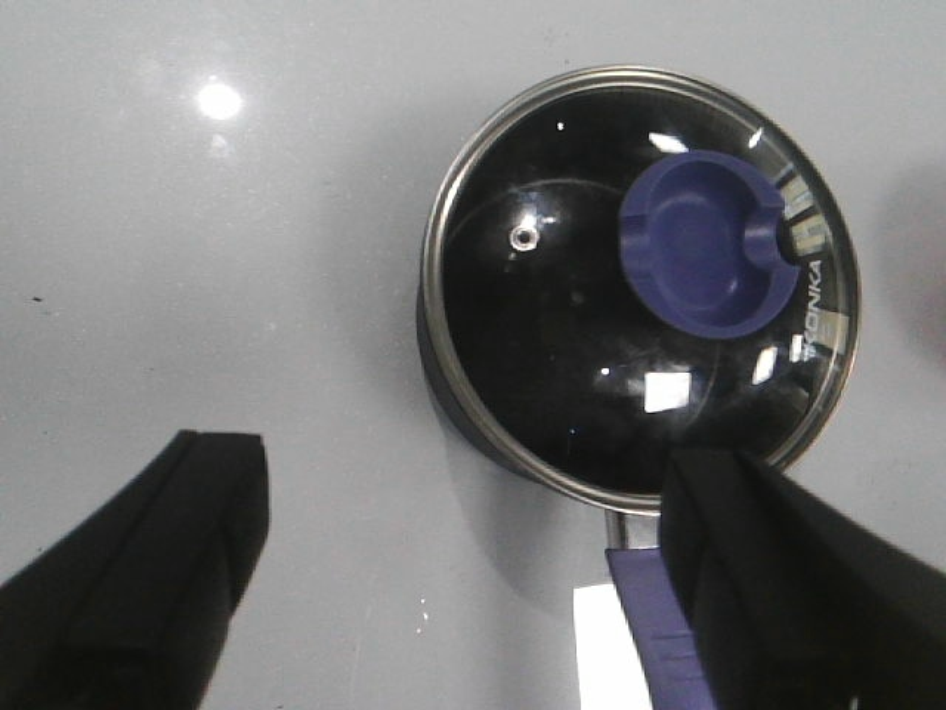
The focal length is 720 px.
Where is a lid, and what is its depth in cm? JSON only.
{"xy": [639, 281], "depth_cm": 22.5}
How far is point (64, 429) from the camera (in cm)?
31.5
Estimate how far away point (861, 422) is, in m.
0.38
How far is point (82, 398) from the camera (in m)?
0.32
